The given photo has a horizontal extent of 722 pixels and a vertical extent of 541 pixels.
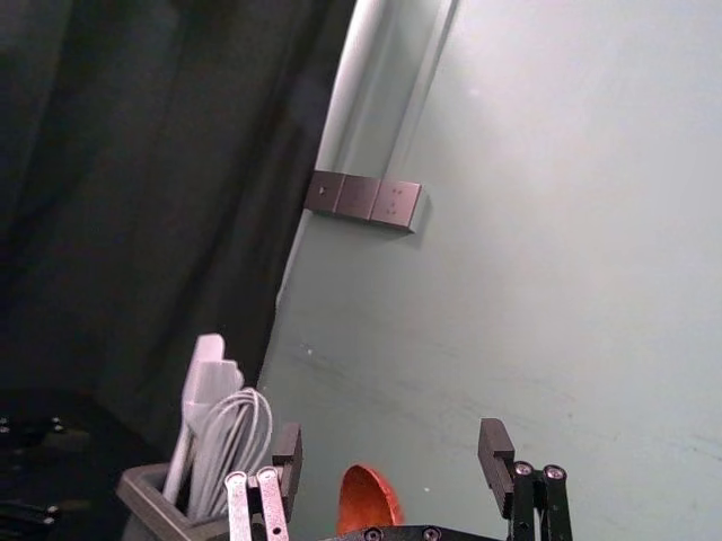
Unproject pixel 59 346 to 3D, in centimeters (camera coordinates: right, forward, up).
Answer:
(-52.1, 76.2, -13.0)

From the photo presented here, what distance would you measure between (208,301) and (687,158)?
33.72 inches

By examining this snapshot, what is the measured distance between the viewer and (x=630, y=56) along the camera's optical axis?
0.704m

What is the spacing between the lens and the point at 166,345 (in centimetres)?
87.5

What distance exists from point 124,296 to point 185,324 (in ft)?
0.417

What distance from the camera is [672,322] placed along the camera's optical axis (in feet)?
2.047

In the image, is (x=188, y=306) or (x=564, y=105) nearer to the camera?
(x=564, y=105)

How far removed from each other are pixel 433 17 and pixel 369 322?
636mm

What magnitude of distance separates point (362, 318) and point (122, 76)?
591mm

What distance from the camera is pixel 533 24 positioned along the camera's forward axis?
79.3 centimetres

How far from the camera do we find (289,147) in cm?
92.0

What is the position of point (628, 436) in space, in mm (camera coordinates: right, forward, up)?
(383, 628, -236)

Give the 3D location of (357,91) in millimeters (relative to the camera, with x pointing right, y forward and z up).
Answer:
(-7, 970, 394)

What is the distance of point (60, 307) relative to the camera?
74.8cm

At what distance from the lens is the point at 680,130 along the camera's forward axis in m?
0.654

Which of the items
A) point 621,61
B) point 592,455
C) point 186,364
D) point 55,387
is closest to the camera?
point 592,455

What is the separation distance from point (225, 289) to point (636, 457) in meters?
0.759

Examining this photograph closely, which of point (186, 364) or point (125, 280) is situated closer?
point (125, 280)

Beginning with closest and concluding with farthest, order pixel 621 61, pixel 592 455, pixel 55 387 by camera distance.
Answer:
pixel 592 455, pixel 621 61, pixel 55 387

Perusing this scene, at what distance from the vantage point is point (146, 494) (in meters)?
0.281

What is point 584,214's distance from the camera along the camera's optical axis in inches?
27.68

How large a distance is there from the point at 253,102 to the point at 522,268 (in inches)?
23.17

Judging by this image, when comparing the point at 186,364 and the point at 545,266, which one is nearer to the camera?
the point at 545,266
